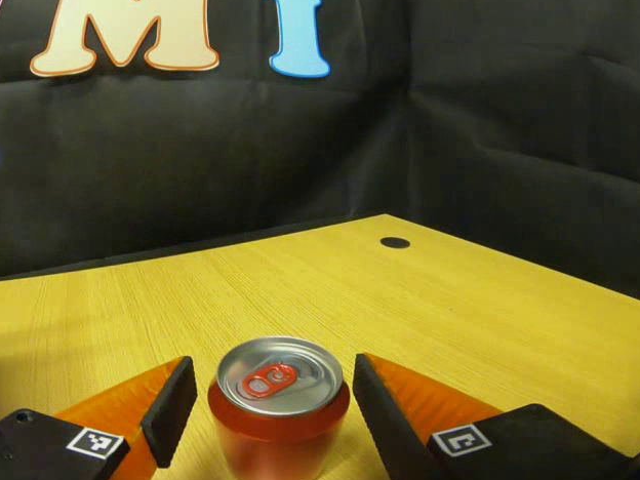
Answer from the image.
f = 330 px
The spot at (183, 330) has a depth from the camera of 30.4 centimetres.
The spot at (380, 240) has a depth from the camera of 58.9 centimetres.
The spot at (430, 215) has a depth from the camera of 87.2 centimetres.
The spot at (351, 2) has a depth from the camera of 59.6 centimetres.
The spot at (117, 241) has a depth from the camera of 50.5 centimetres.
